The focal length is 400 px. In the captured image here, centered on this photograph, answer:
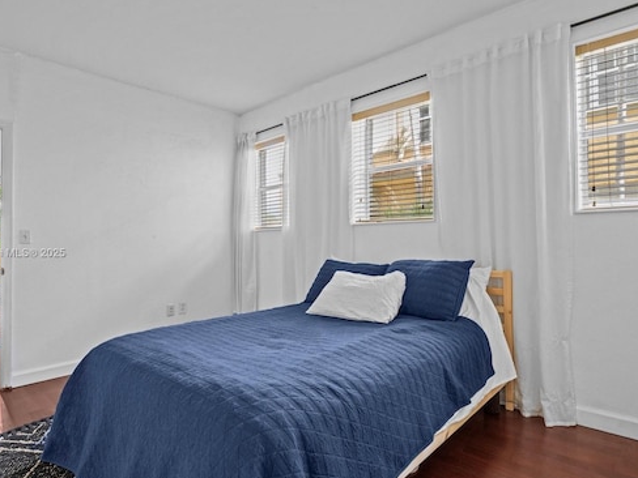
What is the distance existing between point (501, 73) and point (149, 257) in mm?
3397

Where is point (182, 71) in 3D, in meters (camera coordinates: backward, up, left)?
(-3.58, 1.46, 1.20)

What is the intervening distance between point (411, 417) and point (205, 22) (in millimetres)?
2769

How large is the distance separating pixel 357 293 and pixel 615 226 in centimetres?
150

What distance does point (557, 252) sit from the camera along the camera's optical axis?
2.41 meters

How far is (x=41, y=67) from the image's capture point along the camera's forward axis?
131 inches

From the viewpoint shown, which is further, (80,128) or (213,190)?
(213,190)

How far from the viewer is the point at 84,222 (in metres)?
3.56

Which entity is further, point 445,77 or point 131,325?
point 131,325

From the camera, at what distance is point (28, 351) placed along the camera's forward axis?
3196 millimetres

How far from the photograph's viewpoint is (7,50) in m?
3.17

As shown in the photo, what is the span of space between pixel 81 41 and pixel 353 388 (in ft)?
10.5

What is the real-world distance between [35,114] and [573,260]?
4.07m

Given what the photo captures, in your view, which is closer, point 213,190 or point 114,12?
point 114,12

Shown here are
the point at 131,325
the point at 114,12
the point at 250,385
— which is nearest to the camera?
the point at 250,385

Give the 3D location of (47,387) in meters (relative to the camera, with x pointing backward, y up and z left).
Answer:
(-3.09, -1.16, 2.12)

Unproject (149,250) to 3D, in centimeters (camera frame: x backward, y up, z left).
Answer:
(-399, -12, 168)

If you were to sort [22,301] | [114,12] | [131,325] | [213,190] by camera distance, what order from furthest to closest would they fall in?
1. [213,190]
2. [131,325]
3. [22,301]
4. [114,12]

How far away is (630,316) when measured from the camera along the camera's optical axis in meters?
2.21

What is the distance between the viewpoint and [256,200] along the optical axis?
15.2 ft

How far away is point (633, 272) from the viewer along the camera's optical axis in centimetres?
221

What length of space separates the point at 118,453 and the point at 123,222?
8.99 feet

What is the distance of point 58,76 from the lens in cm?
342
